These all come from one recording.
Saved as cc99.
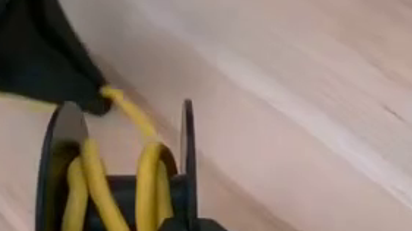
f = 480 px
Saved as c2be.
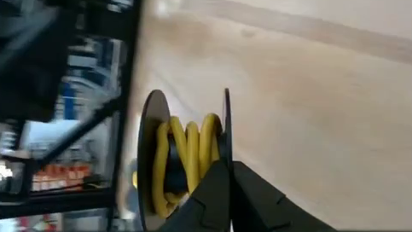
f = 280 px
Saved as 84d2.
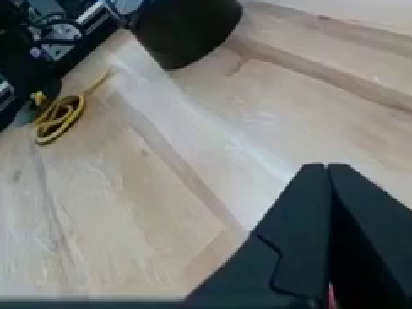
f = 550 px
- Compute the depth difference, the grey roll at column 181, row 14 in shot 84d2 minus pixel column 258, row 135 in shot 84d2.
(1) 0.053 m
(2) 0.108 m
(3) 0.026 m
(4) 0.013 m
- 2
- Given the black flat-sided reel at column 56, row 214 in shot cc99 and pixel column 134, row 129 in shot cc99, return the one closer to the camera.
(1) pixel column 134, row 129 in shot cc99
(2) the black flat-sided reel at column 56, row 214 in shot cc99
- 2
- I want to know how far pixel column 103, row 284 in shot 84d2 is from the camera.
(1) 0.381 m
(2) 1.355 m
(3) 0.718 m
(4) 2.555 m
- 1
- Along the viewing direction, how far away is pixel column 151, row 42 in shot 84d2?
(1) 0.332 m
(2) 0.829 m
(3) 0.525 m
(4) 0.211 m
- 3
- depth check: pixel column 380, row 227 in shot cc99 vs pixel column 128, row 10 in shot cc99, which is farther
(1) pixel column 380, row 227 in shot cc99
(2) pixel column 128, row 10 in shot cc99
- 2
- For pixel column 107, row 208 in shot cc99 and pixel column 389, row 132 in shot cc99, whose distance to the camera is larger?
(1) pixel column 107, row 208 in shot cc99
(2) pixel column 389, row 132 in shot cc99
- 2
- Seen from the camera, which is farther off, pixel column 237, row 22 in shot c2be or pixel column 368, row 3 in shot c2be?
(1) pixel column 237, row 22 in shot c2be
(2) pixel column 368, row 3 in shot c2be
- 1
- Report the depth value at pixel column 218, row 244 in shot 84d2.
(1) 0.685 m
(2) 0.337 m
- 2
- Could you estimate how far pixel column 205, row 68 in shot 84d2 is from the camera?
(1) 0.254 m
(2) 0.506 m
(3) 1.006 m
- 2
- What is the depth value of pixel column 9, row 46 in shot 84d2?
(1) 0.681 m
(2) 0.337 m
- 1
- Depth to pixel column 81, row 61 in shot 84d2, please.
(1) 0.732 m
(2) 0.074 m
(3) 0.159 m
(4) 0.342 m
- 1
